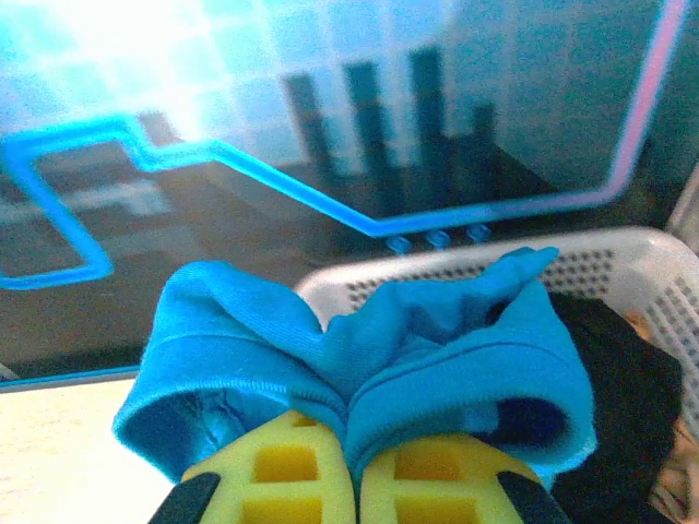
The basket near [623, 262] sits 15 inches from the camera.
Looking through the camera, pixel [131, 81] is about 11 inches away.
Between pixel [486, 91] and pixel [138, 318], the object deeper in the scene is pixel [138, 318].
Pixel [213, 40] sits 11 inches from the camera.
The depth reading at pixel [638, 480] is 11 inches.
